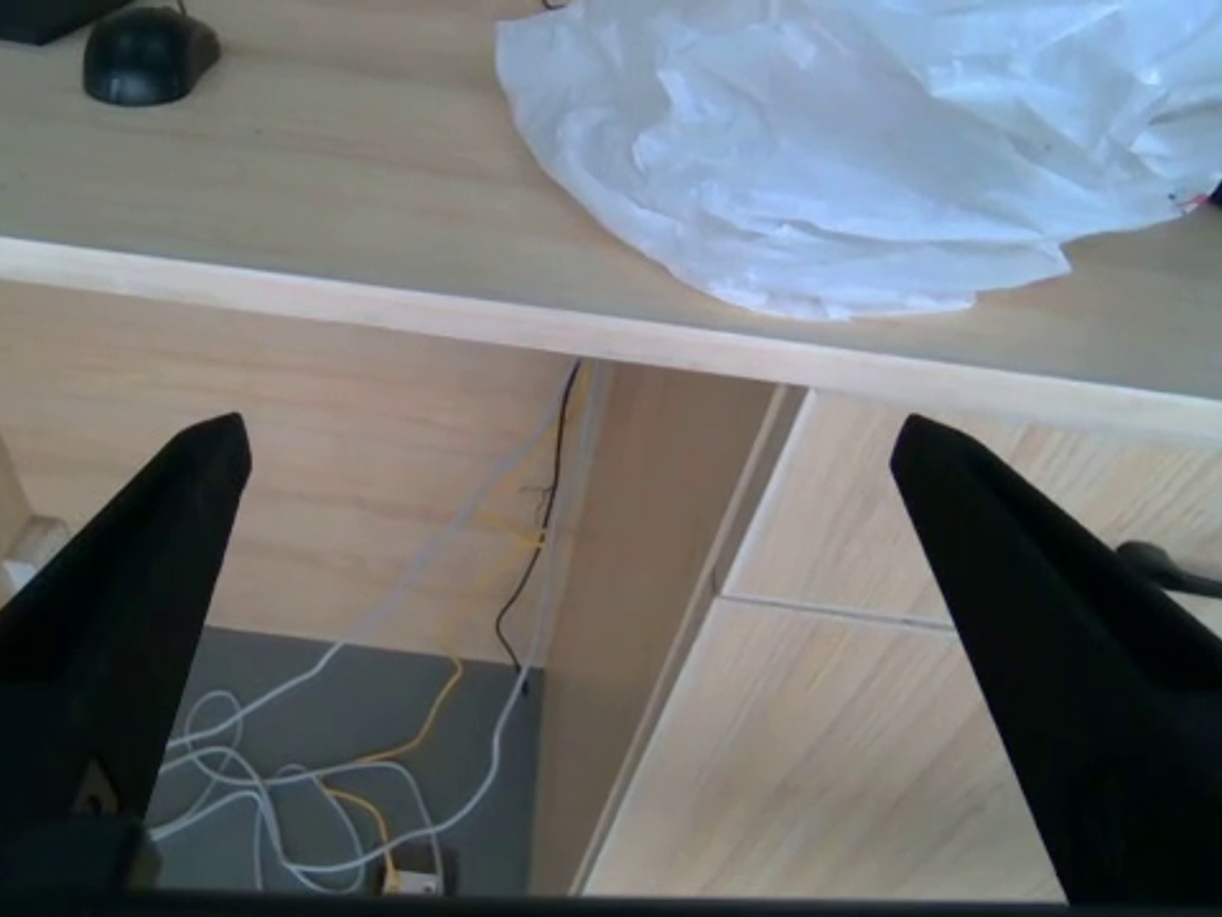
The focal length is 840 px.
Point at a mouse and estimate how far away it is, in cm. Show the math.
Location: (151, 47)
Edge pixels: (85, 57), (217, 57)
Size in pixels = 217 - 85 = 132 px
Physical size ≈ 6.4 cm
Depth = focal length · physical size / size in pixels = 840 · 6.4 / 132 = 40.7 cm
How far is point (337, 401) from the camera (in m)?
0.93
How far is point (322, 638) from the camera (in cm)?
124.5
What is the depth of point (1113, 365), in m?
0.29
